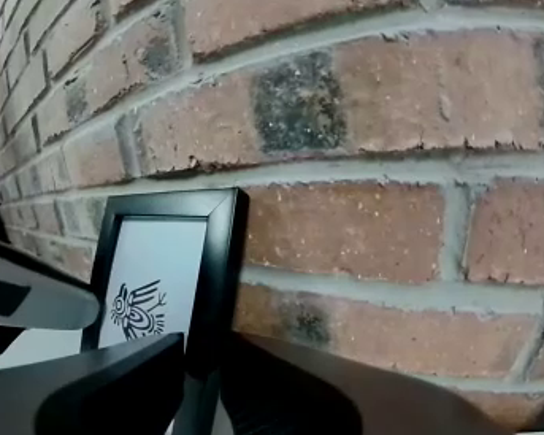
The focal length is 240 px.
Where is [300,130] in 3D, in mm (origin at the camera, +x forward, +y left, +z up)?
(106, -14, 38)

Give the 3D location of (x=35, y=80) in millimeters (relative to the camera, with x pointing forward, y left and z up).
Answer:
(166, 260, 166)

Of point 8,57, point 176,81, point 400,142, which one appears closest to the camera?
point 400,142

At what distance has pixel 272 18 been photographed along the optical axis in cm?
9.2

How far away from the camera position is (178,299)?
11.4 centimetres

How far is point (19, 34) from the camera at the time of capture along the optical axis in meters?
0.156

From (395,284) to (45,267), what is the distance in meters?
0.196

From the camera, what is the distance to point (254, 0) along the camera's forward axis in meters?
0.091

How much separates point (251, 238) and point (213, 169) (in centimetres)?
4.4

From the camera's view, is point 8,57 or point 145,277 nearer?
point 145,277

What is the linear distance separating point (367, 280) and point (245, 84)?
0.362 ft

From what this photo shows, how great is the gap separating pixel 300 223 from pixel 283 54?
0.257 ft

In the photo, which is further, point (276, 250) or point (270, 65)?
point (276, 250)

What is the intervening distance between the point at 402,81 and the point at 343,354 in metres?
0.140

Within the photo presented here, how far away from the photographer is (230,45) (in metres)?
0.102

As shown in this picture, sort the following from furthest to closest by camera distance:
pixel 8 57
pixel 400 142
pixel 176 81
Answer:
pixel 8 57 > pixel 176 81 > pixel 400 142

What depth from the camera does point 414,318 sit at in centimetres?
11.2

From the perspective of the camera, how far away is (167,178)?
0.466 ft

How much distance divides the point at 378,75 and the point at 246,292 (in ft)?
0.430

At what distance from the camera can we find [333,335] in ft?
0.433

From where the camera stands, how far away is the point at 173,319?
112mm

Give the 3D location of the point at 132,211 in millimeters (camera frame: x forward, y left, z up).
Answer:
(129, 85, 4)
